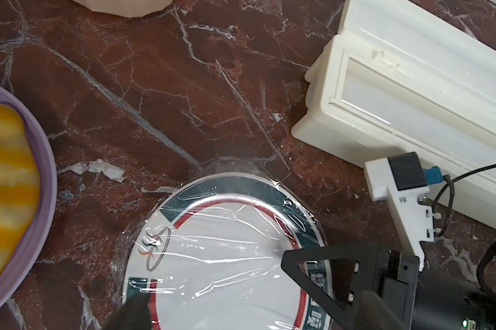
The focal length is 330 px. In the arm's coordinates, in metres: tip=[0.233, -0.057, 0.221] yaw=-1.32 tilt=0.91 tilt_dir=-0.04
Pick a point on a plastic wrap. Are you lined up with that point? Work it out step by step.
Plastic wrap: at (238, 325)
Going straight down, the gripper lands at: (168, 283)
Gap right in the image: about 0.064 m
Gap up in the image: about -0.033 m
Image right, in the arm's axes = (cos(yaw), sin(yaw)) = (cos(-1.32), sin(-1.32)) = (0.248, -0.969)
Image up, in the arm's axes = (-sin(yaw), cos(yaw)) = (0.969, 0.248)
Move = gap right * image right + gap up * image up = 0.064 * (0.248, -0.969) + (-0.033) * (0.969, 0.248) = (-0.016, -0.070) m
Goal = tip + move = (0.233, -0.057) + (-0.016, -0.070) = (0.217, -0.127) m
Length of the move = sqrt((-0.016)^2 + (-0.070)^2) = 0.072 m
Lined up (within 0.02 m)? 0.072 >= 0.02, so no
